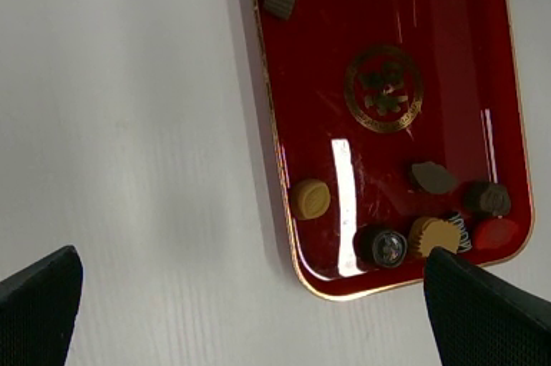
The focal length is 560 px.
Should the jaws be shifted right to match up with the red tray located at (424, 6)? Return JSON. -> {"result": true}
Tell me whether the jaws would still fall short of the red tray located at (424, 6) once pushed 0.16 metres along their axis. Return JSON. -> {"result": true}
